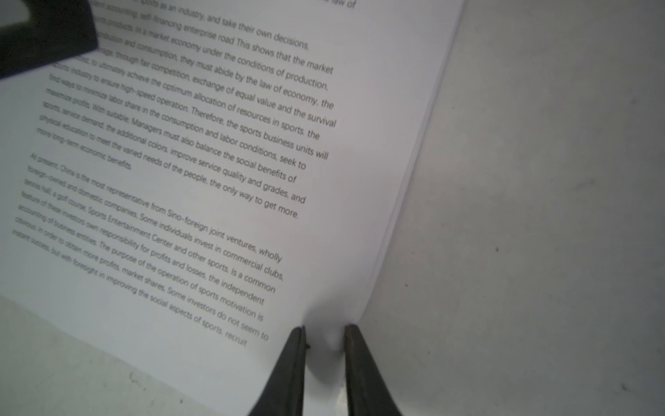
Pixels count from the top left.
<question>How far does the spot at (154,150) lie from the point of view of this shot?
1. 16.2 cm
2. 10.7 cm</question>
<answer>2</answer>
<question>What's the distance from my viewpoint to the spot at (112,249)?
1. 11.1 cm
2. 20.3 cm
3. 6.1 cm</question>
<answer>1</answer>
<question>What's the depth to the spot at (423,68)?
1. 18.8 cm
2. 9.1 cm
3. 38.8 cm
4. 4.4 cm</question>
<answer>2</answer>
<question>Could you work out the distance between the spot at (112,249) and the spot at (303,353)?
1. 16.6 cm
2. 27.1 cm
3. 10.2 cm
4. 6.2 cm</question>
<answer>3</answer>
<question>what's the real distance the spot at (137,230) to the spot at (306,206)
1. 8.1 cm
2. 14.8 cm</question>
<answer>1</answer>
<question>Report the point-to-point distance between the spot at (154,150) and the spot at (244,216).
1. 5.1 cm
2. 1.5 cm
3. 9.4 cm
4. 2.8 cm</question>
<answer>1</answer>
